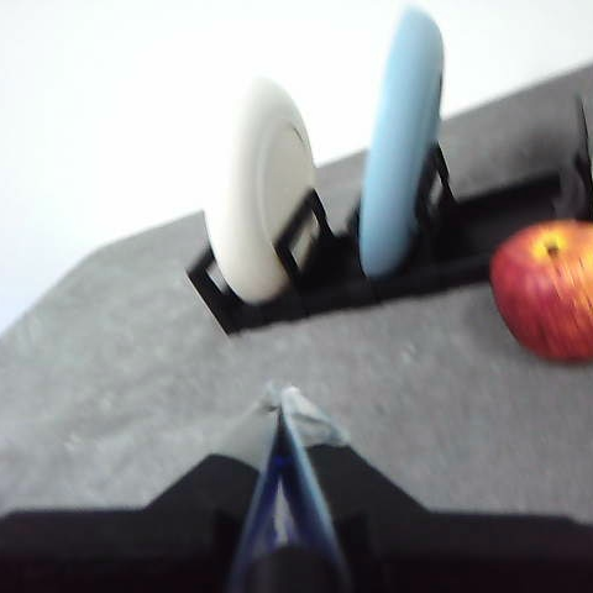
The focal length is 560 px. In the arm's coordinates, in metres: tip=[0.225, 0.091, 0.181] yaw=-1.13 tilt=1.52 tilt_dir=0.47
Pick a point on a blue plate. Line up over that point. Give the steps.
Blue plate: at (408, 122)
Where the gripper would land: below the image
Error right in the image ≈ 0.086 m
Error up in the image ≈ 0.252 m
Image right, in the arm's axes = (cos(yaw), sin(yaw)) = (cos(-1.13), sin(-1.13)) = (0.427, -0.904)
Image up, in the arm's axes = (-sin(yaw), cos(yaw)) = (0.904, 0.427)
Move = error right × image right + error up × image up = 0.086 × (0.427, -0.904) + 0.252 × (0.904, 0.427) = (0.265, 0.030) m
Goal = tip + move = (0.225, 0.091) + (0.265, 0.030) = (0.490, 0.121) m
Distance to move = √(0.265² + 0.030²) = 0.267 m
Lined up already (within 0.02 m)? 0.267 ≥ 0.02, so no
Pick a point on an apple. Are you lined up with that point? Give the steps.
Apple: at (563, 289)
Where the gripper would land: below the image
Error right in the image ≈ 0.116 m
Error up in the image ≈ 0.150 m
Image right, in the arm's axes = (cos(yaw), sin(yaw)) = (cos(-1.13), sin(-1.13)) = (0.427, -0.904)
Image up, in the arm's axes = (-sin(yaw), cos(yaw)) = (0.904, 0.427)
Move = error right × image right + error up × image up = 0.116 × (0.427, -0.904) + 0.150 × (0.904, 0.427) = (0.185, -0.041) m
Goal = tip + move = (0.225, 0.091) + (0.185, -0.041) = (0.410, 0.050) m
Distance to move = √(0.185² + (-0.041)²) = 0.189 m
Lined up (within 0.02 m)? 0.189 ≥ 0.02, so no
